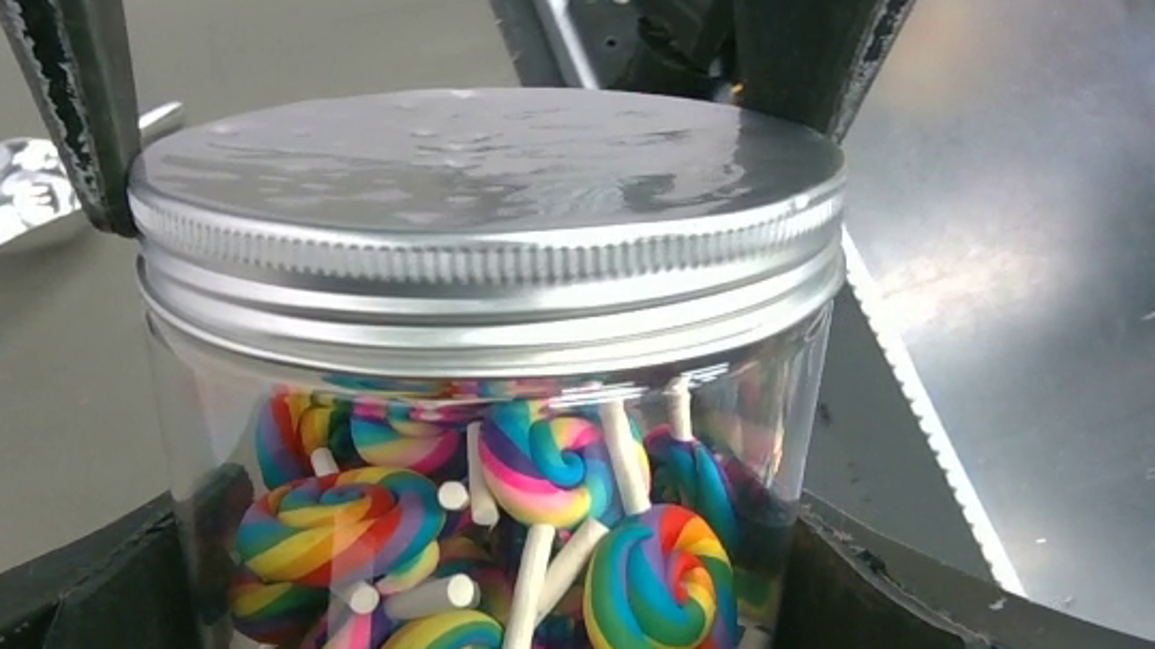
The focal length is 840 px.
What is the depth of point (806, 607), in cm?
10.9
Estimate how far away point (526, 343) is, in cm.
6.9
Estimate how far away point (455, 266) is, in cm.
6.5
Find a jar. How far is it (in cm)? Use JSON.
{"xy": [491, 343], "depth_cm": 6.8}
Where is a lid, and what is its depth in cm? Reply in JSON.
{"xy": [515, 228], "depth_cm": 6.6}
